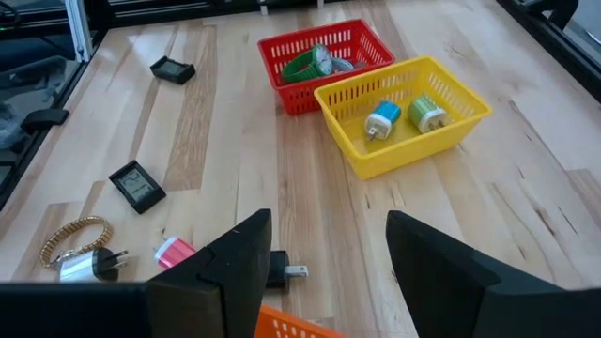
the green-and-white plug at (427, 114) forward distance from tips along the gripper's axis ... 24.7 cm
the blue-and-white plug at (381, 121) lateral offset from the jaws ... right 8.0 cm
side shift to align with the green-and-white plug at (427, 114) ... right 13.2 cm
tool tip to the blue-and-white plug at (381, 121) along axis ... 24.3 cm
